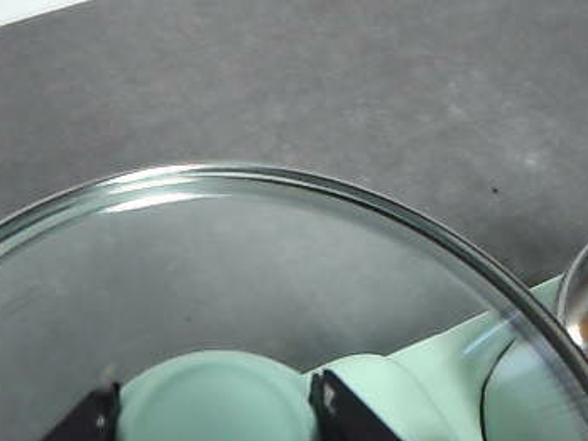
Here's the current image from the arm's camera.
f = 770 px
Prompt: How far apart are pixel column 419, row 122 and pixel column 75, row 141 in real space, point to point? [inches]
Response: 9.6

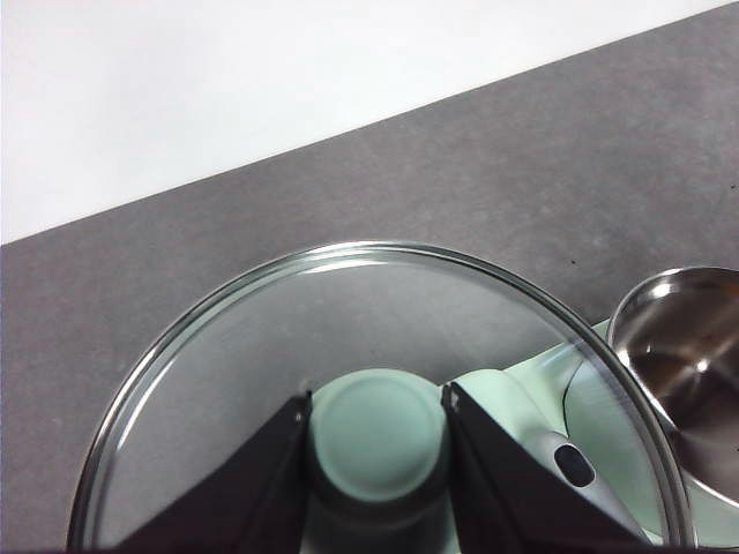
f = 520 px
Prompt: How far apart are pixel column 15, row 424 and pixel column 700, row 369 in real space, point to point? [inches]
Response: 21.4

